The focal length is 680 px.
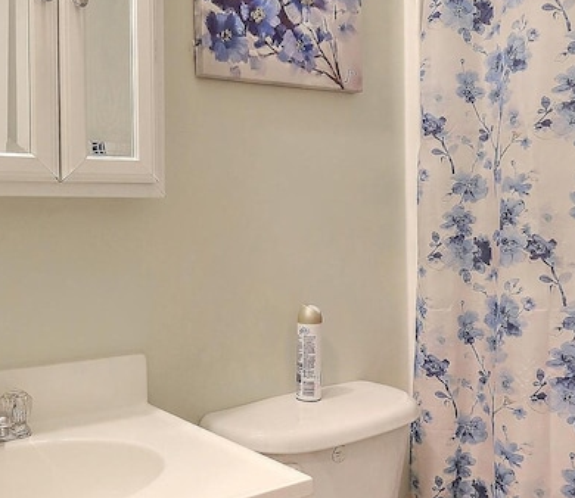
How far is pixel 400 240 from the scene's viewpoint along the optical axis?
1.71m

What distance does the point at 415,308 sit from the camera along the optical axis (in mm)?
1715

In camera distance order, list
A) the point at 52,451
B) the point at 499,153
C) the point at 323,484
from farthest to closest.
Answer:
the point at 499,153 > the point at 323,484 > the point at 52,451

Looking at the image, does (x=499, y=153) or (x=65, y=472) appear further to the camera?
(x=499, y=153)

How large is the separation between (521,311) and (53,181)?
990 millimetres

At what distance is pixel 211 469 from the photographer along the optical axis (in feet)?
2.94

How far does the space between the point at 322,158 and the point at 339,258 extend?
9.1 inches

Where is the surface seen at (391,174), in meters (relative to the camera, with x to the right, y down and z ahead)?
(0.25, -0.18, 1.69)

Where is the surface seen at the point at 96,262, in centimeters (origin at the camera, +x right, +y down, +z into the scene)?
(-34, 2, 118)

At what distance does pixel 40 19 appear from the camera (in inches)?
39.6

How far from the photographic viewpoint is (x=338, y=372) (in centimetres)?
156

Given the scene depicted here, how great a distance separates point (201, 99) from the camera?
1329 mm

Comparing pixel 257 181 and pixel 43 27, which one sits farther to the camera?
pixel 257 181

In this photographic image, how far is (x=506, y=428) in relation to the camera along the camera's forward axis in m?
1.51

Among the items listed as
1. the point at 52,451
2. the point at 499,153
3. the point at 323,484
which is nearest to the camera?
the point at 52,451

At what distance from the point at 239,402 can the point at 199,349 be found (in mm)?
152

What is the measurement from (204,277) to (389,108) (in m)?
0.68

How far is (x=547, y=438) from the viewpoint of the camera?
1464 mm

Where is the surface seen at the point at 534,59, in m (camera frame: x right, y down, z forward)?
(0.50, -0.39, 1.47)

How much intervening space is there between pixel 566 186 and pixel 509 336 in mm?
330

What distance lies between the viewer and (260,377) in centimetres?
142

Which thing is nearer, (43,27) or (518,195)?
(43,27)

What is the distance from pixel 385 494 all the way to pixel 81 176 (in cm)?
88
